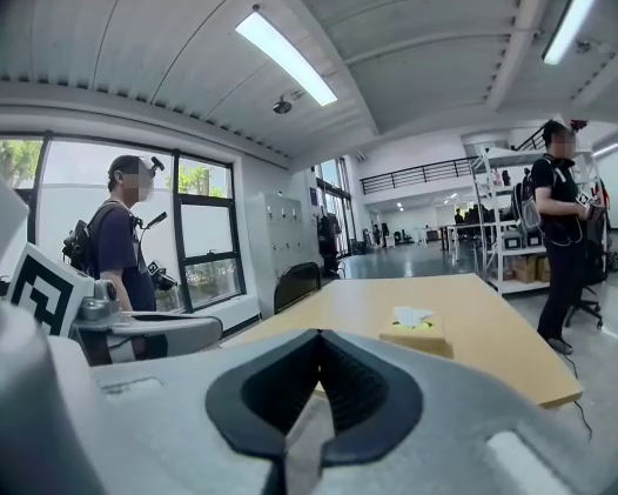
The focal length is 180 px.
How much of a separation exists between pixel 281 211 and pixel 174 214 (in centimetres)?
140.8

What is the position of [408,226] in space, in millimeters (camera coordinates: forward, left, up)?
(4527, -2791, 587)

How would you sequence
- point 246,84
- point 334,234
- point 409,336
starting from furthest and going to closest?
point 334,234 → point 246,84 → point 409,336

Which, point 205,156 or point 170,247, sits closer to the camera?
point 170,247

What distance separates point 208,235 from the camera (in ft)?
7.592

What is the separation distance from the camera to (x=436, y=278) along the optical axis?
37.41 inches

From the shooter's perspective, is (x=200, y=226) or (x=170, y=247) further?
(x=200, y=226)

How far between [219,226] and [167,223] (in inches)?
28.82

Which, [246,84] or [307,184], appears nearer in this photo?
[246,84]

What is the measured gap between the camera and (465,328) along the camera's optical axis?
411 millimetres

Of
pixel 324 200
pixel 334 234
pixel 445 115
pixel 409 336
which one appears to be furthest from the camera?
pixel 324 200

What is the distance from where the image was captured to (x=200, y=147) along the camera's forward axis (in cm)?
198.4

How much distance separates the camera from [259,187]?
274.0 cm

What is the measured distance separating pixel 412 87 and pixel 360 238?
3.669 metres

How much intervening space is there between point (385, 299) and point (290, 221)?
2.059m

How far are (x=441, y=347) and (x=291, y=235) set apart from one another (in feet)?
8.079

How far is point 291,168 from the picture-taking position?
3.327m

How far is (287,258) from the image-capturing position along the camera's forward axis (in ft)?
8.365

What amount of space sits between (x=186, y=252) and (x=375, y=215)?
465.5 centimetres

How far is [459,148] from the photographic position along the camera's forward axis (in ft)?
10.637

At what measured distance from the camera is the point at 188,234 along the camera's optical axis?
6.795ft

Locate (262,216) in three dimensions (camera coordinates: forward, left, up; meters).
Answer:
(2.297, 0.618, 0.402)

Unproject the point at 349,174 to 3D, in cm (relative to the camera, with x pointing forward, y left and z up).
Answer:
(466.5, -112.8, 205.5)
